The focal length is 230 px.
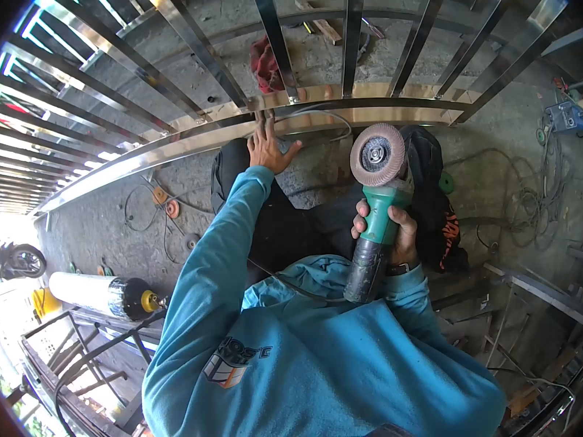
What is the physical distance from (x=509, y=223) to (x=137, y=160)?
2.484 meters

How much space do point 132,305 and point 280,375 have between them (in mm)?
964

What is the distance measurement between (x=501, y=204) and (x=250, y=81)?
118.4 centimetres

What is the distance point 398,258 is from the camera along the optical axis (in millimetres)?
355

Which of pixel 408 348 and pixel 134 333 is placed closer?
pixel 408 348

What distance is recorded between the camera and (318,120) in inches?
27.79

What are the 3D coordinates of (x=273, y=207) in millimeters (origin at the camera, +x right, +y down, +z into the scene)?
(-42, -25, 525)

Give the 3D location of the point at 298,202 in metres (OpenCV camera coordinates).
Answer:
(0.025, -0.056, 0.776)

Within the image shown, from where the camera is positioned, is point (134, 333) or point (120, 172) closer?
point (134, 333)

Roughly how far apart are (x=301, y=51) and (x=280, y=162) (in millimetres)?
586

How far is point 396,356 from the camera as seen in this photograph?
22.1cm

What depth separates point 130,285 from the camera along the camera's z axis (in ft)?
2.624

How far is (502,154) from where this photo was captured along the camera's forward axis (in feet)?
2.018

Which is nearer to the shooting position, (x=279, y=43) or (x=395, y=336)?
(x=395, y=336)

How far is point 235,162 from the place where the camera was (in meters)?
0.558

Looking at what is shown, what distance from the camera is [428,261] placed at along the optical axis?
0.656 m

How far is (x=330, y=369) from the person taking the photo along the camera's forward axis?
22.4cm

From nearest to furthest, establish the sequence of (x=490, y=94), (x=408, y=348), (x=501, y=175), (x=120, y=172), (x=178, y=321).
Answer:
(x=408, y=348), (x=178, y=321), (x=490, y=94), (x=501, y=175), (x=120, y=172)

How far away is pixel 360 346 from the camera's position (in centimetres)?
25.6

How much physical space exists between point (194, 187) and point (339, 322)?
0.759m

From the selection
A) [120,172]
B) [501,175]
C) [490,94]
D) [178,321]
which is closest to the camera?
[178,321]

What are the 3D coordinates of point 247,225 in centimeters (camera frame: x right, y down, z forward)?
(-8.7, 1.3, 44.0)

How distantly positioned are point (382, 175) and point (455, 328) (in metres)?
0.955
